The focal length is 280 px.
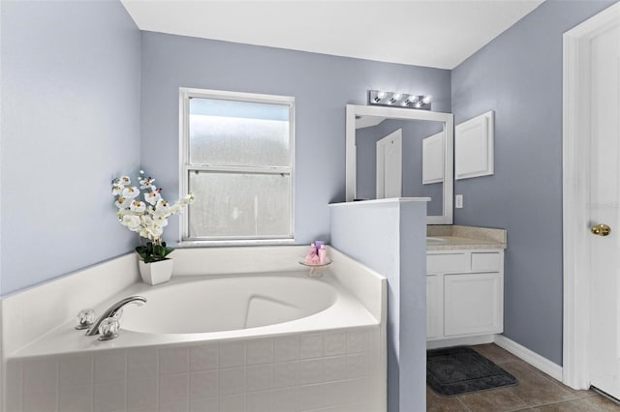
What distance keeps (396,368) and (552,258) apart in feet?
4.20

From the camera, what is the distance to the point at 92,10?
1.42 m

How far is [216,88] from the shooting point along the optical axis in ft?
6.88

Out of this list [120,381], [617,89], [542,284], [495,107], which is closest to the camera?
[120,381]

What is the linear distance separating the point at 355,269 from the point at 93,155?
1503mm

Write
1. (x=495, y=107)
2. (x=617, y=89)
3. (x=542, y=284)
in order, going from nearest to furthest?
1. (x=617, y=89)
2. (x=542, y=284)
3. (x=495, y=107)

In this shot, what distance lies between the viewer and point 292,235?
7.33 ft

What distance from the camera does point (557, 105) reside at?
166 cm

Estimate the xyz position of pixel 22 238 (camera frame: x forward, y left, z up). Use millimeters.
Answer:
(1003, 1033, -117)

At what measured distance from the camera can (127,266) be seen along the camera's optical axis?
1758 millimetres

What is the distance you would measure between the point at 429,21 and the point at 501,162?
3.73 feet

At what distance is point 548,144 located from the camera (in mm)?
1716

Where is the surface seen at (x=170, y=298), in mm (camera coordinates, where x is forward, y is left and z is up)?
(1745, 870, -579)

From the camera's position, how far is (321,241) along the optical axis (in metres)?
2.18

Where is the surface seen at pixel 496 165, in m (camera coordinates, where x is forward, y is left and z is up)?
(2.12, -1.42, 0.31)

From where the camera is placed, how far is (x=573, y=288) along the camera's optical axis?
1.57 metres

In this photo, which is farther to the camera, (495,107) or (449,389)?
(495,107)

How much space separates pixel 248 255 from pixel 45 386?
1.24m

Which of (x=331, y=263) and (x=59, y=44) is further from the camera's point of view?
(x=331, y=263)

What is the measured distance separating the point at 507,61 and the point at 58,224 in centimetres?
287

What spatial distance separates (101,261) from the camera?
1.54 m

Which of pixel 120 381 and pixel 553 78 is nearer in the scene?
pixel 120 381

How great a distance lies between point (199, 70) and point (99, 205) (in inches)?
47.3
